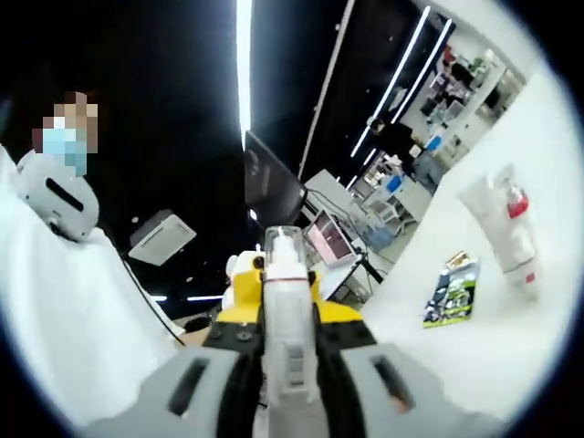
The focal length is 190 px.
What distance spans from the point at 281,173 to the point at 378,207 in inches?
127.27

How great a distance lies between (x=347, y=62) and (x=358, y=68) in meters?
0.43

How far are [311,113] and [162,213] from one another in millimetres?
2842

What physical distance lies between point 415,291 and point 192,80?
211.8 cm

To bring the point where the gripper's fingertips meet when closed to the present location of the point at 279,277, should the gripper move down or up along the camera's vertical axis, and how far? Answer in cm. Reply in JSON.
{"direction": "up", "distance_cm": 2.0}

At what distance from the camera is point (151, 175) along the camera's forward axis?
1.75 metres

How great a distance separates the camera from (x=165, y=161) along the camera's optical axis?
1.78 meters

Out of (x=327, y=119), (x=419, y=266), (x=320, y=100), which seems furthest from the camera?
(x=327, y=119)

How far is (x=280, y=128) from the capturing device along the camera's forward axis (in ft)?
9.32

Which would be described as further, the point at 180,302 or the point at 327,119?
the point at 180,302

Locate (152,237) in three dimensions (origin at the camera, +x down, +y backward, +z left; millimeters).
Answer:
(270, -2117, 1876)

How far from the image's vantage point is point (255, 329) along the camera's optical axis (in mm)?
75

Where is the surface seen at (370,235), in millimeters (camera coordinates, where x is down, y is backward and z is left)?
(362, -3632, -1610)

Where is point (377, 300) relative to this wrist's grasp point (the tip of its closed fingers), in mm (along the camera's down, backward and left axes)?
(219, -418, -277)

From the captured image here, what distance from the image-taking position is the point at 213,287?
4659mm

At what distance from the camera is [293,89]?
7.453 feet

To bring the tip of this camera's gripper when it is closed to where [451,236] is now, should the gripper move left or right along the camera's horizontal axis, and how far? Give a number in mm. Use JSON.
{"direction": "right", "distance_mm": 469}

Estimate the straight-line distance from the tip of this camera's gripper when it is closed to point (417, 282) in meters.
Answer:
0.47

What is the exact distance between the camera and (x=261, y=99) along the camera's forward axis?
6.880ft

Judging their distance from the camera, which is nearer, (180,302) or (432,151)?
(432,151)

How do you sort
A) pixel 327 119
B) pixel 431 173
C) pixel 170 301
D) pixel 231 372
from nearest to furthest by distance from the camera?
pixel 231 372 < pixel 431 173 < pixel 327 119 < pixel 170 301

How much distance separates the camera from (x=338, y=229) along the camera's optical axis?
72.3 cm

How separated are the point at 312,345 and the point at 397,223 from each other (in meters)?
3.71

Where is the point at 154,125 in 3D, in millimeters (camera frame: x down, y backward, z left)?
(-900, -1352, 1318)

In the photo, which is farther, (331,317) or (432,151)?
(432,151)

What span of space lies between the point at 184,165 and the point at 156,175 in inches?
15.14

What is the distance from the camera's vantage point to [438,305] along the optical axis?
0.27 m
